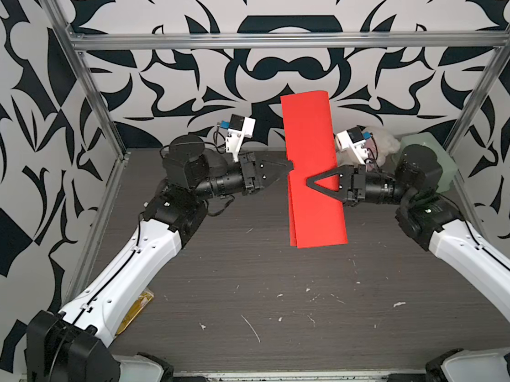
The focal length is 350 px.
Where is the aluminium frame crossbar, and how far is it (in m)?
(500, 39), 0.948 m
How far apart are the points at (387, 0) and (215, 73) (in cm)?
50.5
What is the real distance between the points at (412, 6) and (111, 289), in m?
0.93
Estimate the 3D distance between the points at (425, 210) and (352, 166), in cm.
14.2
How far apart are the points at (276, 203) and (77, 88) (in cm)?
75.0
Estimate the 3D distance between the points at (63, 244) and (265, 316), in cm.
58.1
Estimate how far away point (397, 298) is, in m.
0.88
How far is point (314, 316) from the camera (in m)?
0.87
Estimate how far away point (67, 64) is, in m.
0.96
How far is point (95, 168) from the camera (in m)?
1.12
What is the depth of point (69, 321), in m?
0.42
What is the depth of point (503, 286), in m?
0.47
